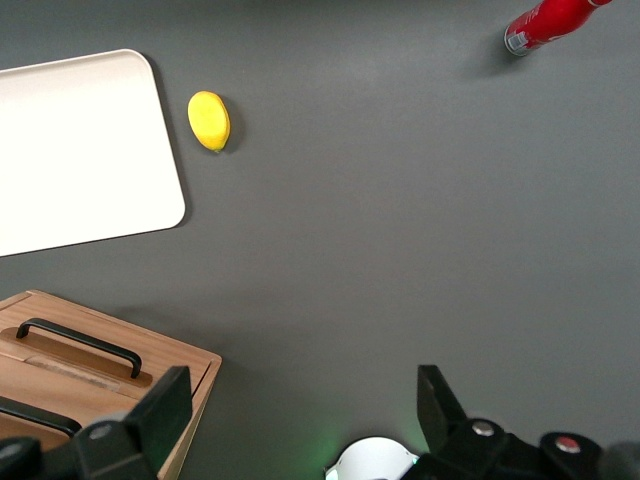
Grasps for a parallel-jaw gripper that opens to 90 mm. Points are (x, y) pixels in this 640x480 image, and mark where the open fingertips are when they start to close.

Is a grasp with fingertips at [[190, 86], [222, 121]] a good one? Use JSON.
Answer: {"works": false, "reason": "finger_hits_object"}

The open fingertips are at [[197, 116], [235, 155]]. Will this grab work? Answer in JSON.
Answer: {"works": false, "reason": "finger_hits_object"}

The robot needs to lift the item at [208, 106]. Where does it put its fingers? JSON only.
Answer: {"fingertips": [[189, 128], [237, 115]]}

